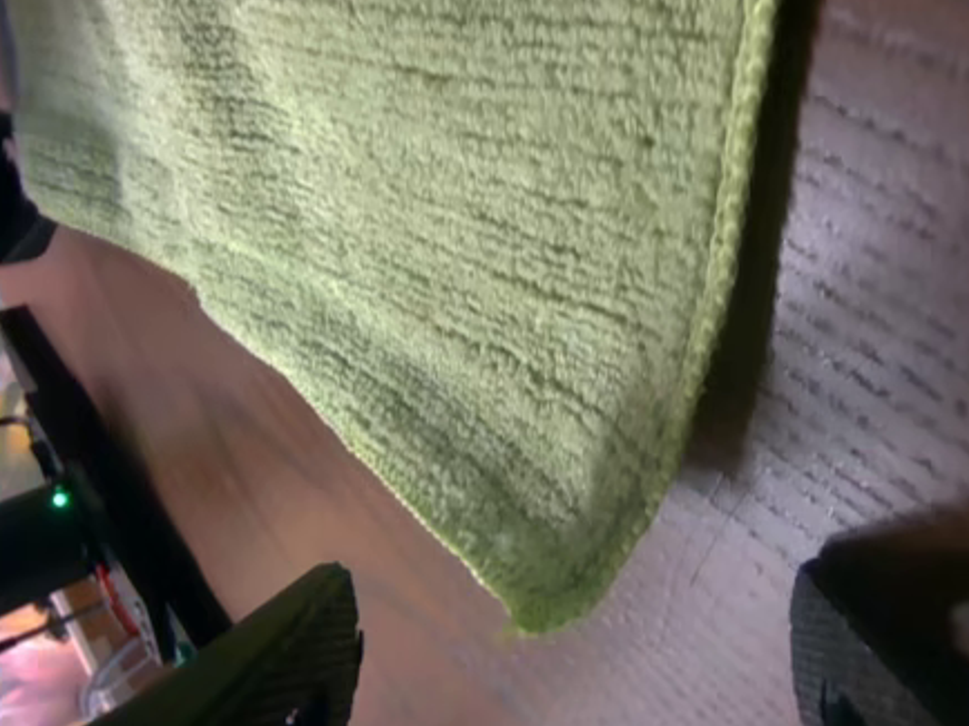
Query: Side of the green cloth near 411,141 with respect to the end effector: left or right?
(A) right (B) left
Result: B
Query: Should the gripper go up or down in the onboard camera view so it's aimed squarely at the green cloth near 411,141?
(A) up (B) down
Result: A
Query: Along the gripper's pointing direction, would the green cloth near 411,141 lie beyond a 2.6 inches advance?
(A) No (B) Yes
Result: A
